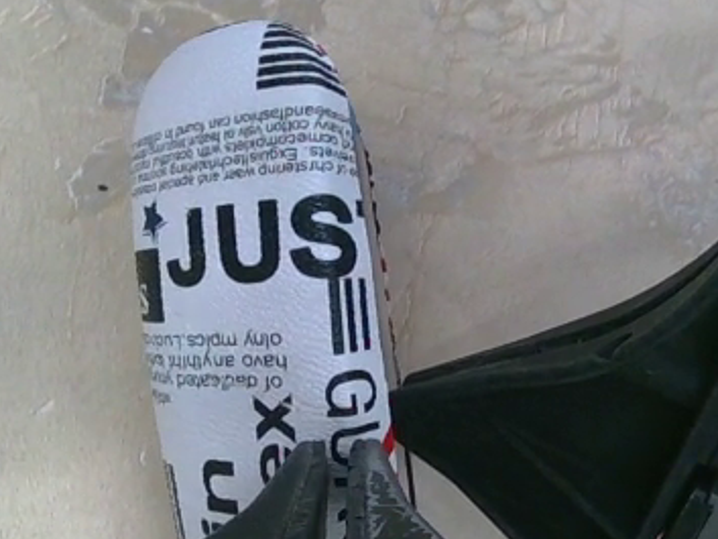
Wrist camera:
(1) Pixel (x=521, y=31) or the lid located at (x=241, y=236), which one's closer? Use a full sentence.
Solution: Out of the lid located at (x=241, y=236) and pixel (x=521, y=31), closest to the camera is the lid located at (x=241, y=236).
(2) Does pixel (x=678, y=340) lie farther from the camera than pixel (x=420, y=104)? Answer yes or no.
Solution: No
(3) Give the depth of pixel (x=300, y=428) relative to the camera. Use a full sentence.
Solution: From the viewpoint of this photo, pixel (x=300, y=428) is 0.150 metres away.
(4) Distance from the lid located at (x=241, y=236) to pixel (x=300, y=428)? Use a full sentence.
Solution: The segment joining pixel (x=300, y=428) and the lid located at (x=241, y=236) has a length of 0.038 metres.
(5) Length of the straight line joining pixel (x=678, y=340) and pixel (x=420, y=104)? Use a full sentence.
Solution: The distance separating pixel (x=678, y=340) and pixel (x=420, y=104) is roughly 0.123 metres.
